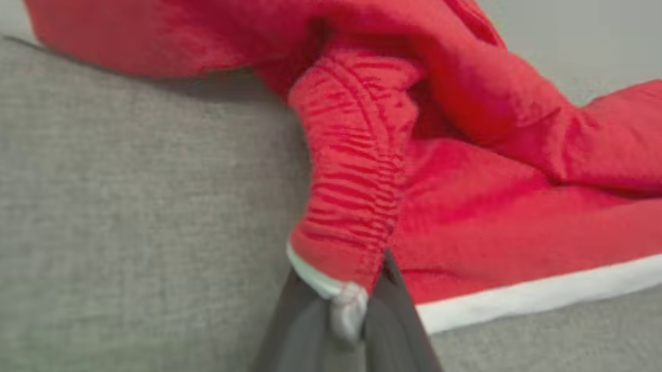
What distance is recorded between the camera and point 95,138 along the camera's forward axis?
0.115 metres

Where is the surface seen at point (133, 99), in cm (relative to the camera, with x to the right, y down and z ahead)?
(-6.2, -2.7, 12.7)

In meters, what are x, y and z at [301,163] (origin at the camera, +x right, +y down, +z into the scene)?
(-0.010, -0.008, 0.133)

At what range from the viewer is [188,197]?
0.369ft

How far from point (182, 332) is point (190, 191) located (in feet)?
0.132

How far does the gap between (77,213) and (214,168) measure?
37 mm

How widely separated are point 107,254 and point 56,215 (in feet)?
0.054

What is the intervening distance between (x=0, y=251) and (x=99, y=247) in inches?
0.79

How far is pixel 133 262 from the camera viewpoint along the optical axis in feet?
0.318

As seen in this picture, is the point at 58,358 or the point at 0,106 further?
the point at 0,106

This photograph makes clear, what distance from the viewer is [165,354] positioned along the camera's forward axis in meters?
0.087

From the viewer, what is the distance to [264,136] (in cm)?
13.4

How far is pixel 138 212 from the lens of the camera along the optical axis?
105 mm

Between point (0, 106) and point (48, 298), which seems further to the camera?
point (0, 106)

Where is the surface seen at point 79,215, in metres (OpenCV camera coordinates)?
(-0.063, 0.008, 0.100)

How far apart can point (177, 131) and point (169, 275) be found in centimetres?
4.8

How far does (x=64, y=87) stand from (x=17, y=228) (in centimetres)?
5.0

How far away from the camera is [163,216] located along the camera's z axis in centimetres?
10.6

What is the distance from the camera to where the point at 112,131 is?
0.118 metres

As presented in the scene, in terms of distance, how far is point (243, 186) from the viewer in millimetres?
120
